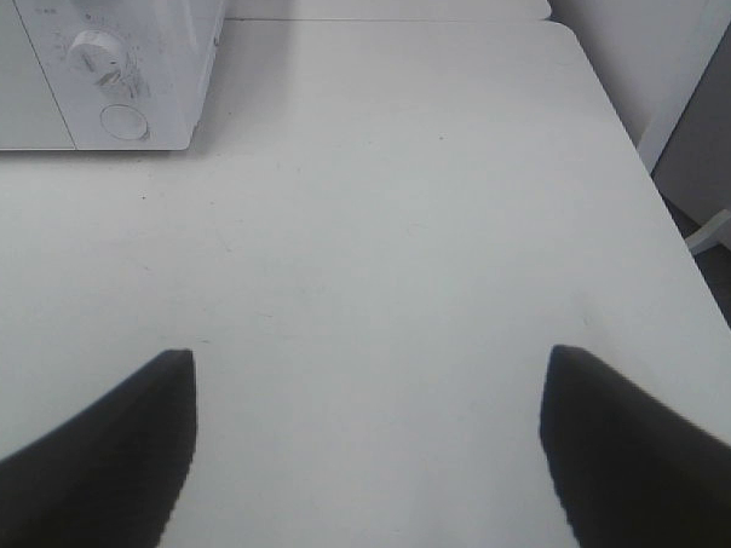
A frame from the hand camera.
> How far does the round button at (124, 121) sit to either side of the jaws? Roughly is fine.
19 cm left
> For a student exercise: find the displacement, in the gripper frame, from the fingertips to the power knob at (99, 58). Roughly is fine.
18 cm left; 3 cm up; 35 cm forward
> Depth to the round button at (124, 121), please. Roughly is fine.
49 cm
